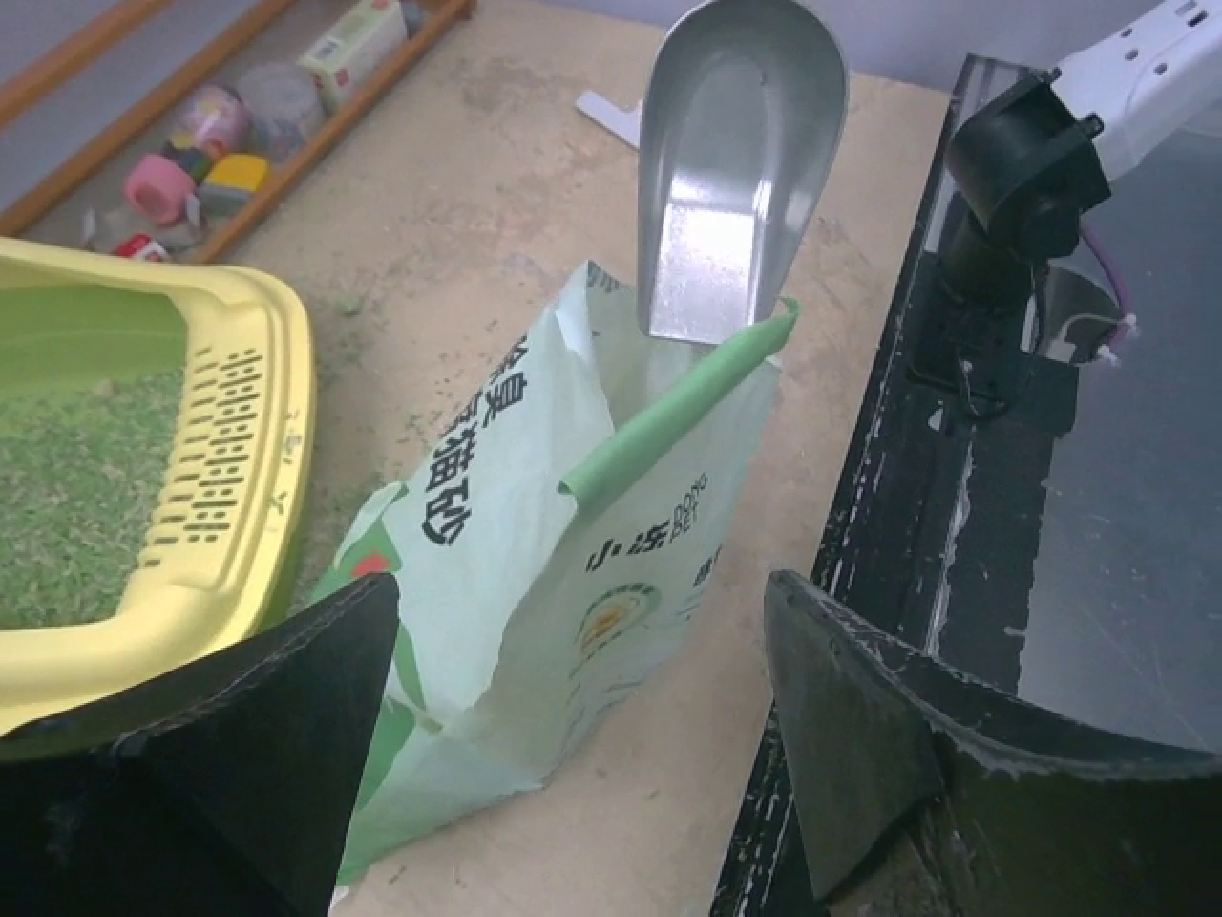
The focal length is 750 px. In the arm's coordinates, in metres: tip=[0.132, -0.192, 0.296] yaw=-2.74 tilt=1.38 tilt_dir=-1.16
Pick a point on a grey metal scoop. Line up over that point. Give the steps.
Grey metal scoop: pixel (745, 106)
Where the gripper would land: (614, 792)
Offset right in the picture ≈ 0.061 m
Offset up in the picture ≈ 0.233 m
Picture right, in the arm's axes = (cos(yaw), sin(yaw)) = (cos(-2.74), sin(-2.74)) = (-0.920, -0.391)
Picture up, in the arm's axes = (-sin(yaw), cos(yaw)) = (0.391, -0.920)
Move = offset right · picture right + offset up · picture up = 0.061 · (-0.920, -0.391) + 0.233 · (0.391, -0.920) = (0.035, -0.238) m
New position = tip + move = (0.132, -0.192) + (0.035, -0.238) = (0.167, -0.430) m
Distance to move = √(0.035² + (-0.238)²) = 0.241 m
Lined up before moving (within 0.02 m)? 0.241 ≥ 0.02, so no
